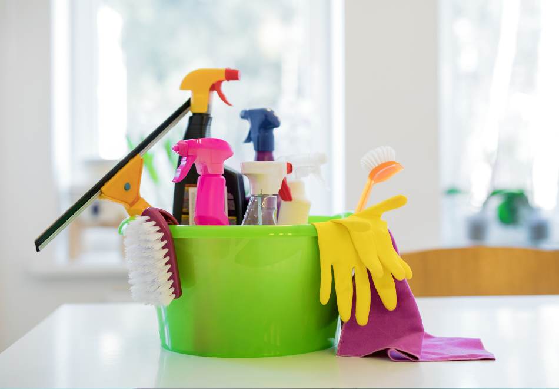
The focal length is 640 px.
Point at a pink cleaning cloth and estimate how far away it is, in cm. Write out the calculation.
Location: (402, 332)
Edges: (344, 323), (493, 356)
Span in the image = sqrt((493 - 344)^2 + (356 - 323)^2) = 153 px
True span ≈ 22.3 cm
Distance = focal length * true span / span in the image = 640 * 22.3 / 153 = 93.3 cm
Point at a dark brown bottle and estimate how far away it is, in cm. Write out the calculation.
Location: (192, 180)
Edges: (193, 113), (229, 224)
Span in the image = sqrt((229 - 193)^2 + (224 - 113)^2) = 117 px
True span ≈ 18.4 cm
Distance = focal length * true span / span in the image = 640 * 18.4 / 117 = 100.6 cm
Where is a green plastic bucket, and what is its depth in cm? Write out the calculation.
Location: (248, 292)
Edges: (158, 308), (333, 290)
Span in the image = sqrt((333 - 158)^2 + (308 - 290)^2) = 176 px
True span ≈ 24.3 cm
Distance = focal length * true span / span in the image = 640 * 24.3 / 176 = 88.4 cm
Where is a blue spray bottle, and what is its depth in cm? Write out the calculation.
Location: (262, 134)
Edges: (258, 108), (278, 211)
Span in the image = sqrt((278 - 258)^2 + (211 - 108)^2) = 105 px
True span ≈ 16.5 cm
Distance = focal length * true span / span in the image = 640 * 16.5 / 105 = 100.6 cm
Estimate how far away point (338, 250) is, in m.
0.901
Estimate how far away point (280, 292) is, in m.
0.879
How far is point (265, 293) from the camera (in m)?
0.874
